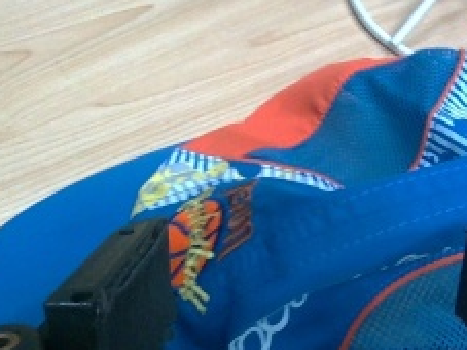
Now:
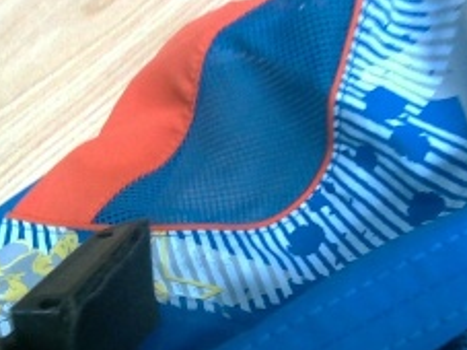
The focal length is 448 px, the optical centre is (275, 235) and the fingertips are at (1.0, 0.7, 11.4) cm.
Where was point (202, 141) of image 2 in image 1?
[325, 139]
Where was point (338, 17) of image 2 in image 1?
[442, 76]
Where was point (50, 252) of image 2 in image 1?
[205, 172]
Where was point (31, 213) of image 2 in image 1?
[196, 149]
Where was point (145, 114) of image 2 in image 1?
[282, 117]
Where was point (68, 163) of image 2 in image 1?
[220, 132]
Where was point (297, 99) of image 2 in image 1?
[404, 121]
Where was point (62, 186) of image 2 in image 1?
[218, 141]
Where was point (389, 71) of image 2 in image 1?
out of view
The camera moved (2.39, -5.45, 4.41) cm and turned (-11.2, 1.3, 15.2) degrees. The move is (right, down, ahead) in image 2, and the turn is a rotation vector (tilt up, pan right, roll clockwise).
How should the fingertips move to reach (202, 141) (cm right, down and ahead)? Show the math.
Same point in image 1: (325, 139)
Lens distortion: small
With the camera's turn undone = (325, 139) rotated by (11.2, -1.3, -15.2) degrees = (277, 34)
Parallax in y = 34 − 141 = -107 px
Pixels from centre = 34 − 235 = -201 px
Depth = (focal length × move down − pixels from centre × move ahead) ÷ parallax = (448 × (-5.45) − (-201) × 4.41) ÷ (-107) = (-2441.6 − (-886.41)) ÷ (-107) = -1555.19 ÷ (-107) = 14.5 cm
Right of the camera = (x − centre x) × depth ÷ focal length = (202 − 275) × 14.5 ÷ 448 = -2.4 cm
Down from the camera = (y − centre y) × depth ÷ focal length = (141 − 235) × 14.5 ÷ 448 = -3.0 cm
From the fingertips = (right, down, depth) − fingertips = (-2.4, -3.0, 14.5) − (1.0, 0.7, 11.4) = (-3.4, -3.7, 3.1) cm
Between the fingers? no
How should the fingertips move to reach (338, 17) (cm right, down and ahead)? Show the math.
Same point in image 1: (442, 76)
Lens distortion: small
With the camera's turn undone = (442, 76) rotated by (11.2, -1.3, -15.2) degrees = (383, -71)
Parallax in y = -71 − 17 = -88 px
Pixels from centre = -71 − 235 = -306 px
Depth = (focal length × move down − pixels from centre × move ahead) ÷ parallax = (448 × (-5.45) − (-306) × 4.41) ÷ (-88) = (-2441.6 − (-1349.46)) ÷ (-88) = -1092.14 ÷ (-88) = 12.4 cm
Right of the camera = (x − centre x) × depth ÷ focal length = (338 − 275) × 12.4 ÷ 448 = 1.7 cm
Down from the camera = (y − centre y) × depth ÷ focal length = (17 − 235) × 12.4 ÷ 448 = -6.0 cm
From the fingertips = (right, down, depth) − fingertips = (1.7, -6.0, 12.4) − (1.0, 0.7, 11.4) = (0.7, -6.7, 1.0) cm
Between the fingers? no
